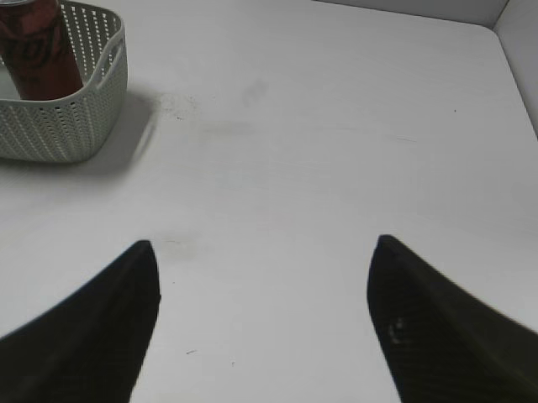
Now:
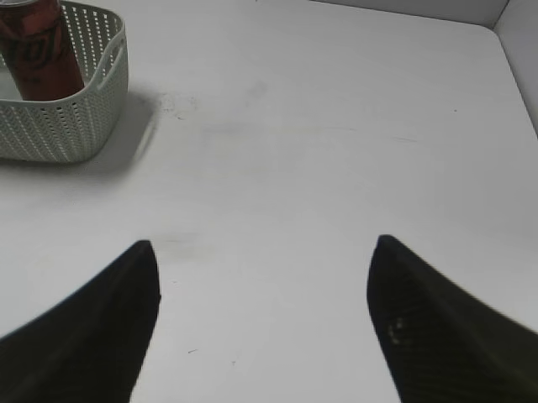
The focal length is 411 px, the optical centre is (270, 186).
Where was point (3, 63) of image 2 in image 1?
[2, 62]
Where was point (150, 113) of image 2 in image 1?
[149, 113]
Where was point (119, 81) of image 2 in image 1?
[118, 81]
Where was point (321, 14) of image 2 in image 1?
[321, 14]
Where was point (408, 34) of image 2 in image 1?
[408, 33]
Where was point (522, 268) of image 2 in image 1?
[521, 268]
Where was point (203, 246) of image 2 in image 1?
[202, 246]
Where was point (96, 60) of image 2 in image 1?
[94, 60]
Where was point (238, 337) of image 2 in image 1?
[237, 337]
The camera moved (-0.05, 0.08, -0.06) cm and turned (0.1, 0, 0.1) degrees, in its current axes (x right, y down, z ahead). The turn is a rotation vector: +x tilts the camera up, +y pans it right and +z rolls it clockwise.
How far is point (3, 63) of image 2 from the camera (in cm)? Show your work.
Match in image 1: (2, 62)
Lens distortion: small
Corrected for the turn = (2, 62) rotated by (-0.1, 0, -0.1) degrees = (2, 63)
Parallax in x = 2 - 3 = -1 px, too small to triangulate
Estimated depth ≈ 45.9 cm
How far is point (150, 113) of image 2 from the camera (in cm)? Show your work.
Match in image 1: (149, 113)
Lens distortion: small
Corrected for the turn = (149, 113) rotated by (-0.1, 0, -0.1) degrees = (149, 114)
Parallax in x = 149 - 150 = -1 px, too small to triangulate
Estimated depth ≈ 45.6 cm
